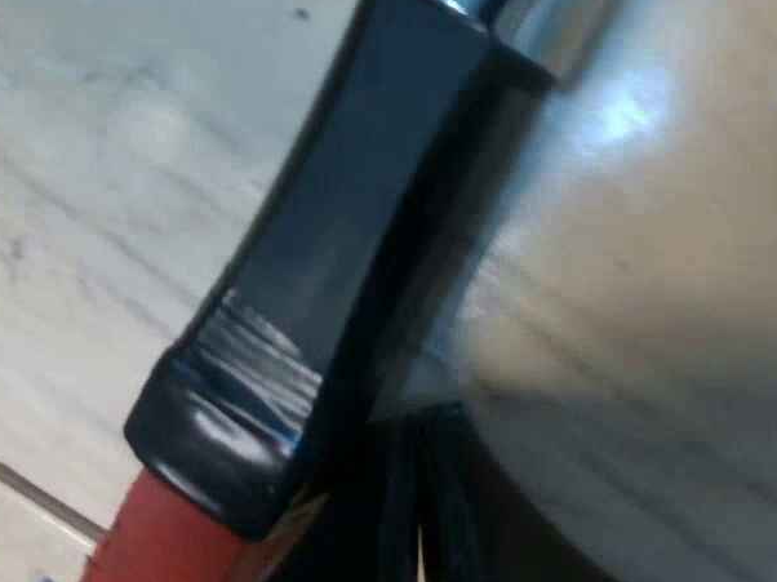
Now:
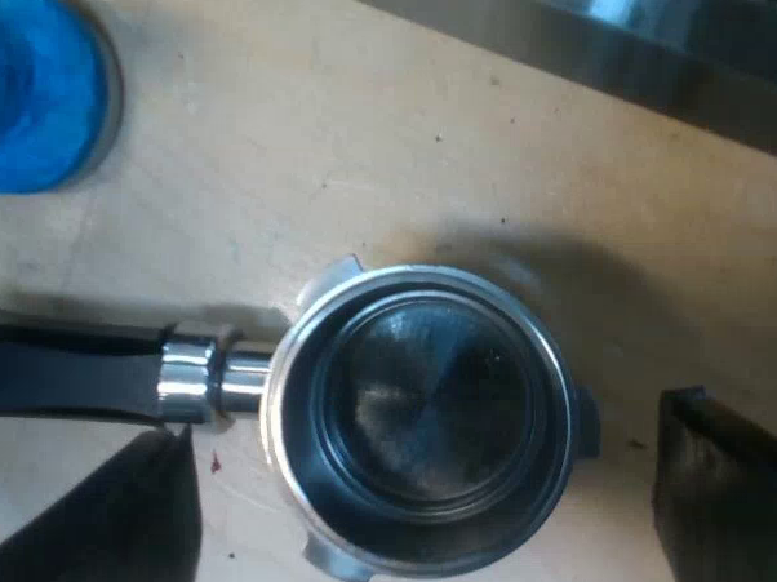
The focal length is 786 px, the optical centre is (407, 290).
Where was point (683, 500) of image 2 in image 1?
on the gripper
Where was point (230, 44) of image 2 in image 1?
out of view
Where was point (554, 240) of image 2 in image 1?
out of view
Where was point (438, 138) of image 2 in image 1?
out of view
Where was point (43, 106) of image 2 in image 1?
out of view
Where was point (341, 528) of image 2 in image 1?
out of view
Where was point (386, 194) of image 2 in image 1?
out of view
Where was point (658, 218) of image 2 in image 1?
out of view
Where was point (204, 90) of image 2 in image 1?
out of view
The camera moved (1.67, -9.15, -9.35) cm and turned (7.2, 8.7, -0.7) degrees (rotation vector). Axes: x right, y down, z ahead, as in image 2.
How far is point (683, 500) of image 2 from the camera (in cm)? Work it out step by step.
Same point in image 1: it moves with the camera, so can't triangulate
Depth by eye ≈ 10.4 cm
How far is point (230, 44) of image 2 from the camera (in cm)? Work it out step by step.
Same point in image 1: out of view, so can't triangulate
Depth by eye ≈ 18.9 cm
